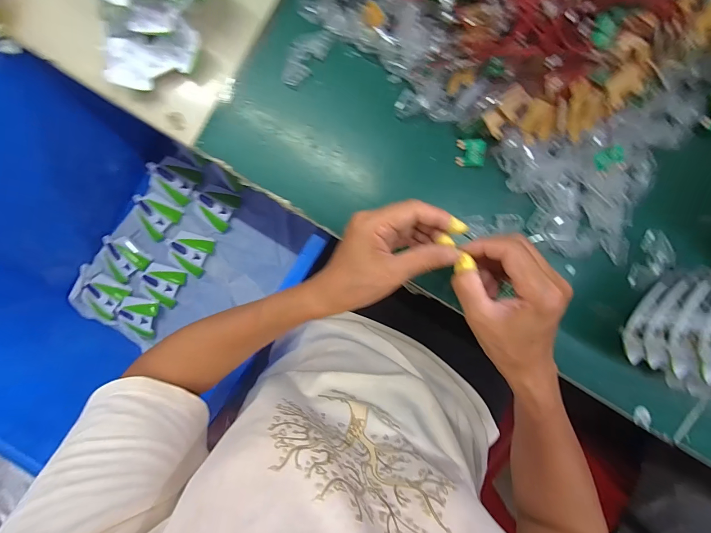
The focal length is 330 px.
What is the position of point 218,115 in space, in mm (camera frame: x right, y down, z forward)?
(-156, -173, 377)

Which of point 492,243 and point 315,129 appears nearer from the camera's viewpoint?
point 492,243

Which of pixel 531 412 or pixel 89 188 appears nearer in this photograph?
pixel 531 412

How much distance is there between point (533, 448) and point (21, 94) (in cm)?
79.4

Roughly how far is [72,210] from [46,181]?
0.295ft

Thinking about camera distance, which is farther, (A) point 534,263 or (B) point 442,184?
(B) point 442,184

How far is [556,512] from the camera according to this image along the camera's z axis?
298mm

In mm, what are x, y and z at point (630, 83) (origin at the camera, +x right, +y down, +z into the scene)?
(238, -158, 286)

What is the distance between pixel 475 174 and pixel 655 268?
218mm

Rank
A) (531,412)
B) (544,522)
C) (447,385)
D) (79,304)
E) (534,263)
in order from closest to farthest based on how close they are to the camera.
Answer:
(534,263), (531,412), (544,522), (447,385), (79,304)

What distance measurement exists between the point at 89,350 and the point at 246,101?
78.6cm

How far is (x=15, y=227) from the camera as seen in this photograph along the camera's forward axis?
23.75 inches

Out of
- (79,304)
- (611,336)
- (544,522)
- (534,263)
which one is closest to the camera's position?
(534,263)

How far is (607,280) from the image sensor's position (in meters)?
0.365

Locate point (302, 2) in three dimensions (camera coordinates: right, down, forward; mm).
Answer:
(-56, -283, 354)

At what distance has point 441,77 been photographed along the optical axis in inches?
13.36

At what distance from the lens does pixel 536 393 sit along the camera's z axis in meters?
0.265

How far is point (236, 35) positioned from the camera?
1.225 feet

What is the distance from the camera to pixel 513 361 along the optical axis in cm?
25.6

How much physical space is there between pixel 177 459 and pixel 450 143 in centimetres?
39.2

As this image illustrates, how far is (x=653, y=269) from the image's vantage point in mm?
359

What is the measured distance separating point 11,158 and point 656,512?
3.920ft

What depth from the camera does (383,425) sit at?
0.345 metres
